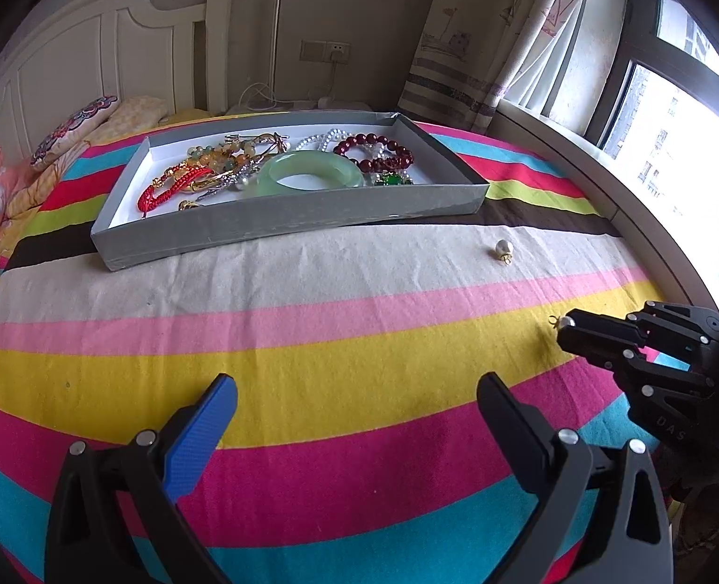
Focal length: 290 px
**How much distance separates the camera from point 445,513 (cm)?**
About 9.1 centimeters.

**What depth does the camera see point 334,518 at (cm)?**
That's 8.6 centimeters.

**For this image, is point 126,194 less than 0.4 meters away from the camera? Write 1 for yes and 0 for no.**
1

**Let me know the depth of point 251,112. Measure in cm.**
Maybe 74.7 centimeters.

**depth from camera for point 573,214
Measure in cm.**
The depth is 30.1 centimeters.

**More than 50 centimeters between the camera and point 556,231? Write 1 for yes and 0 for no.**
0

